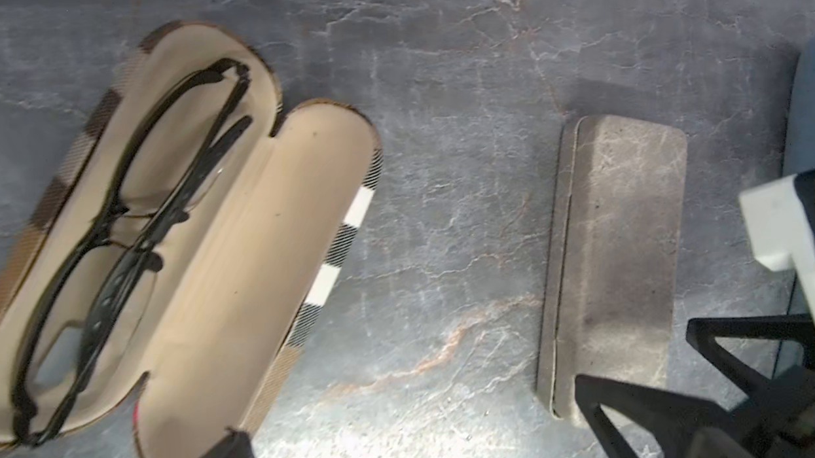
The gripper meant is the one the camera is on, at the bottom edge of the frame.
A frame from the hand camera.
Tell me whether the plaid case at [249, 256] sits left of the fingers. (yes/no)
Yes.

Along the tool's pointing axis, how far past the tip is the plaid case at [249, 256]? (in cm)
11 centimetres.

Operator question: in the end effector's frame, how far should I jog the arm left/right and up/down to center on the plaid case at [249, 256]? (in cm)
10 centimetres left, then 2 centimetres down.

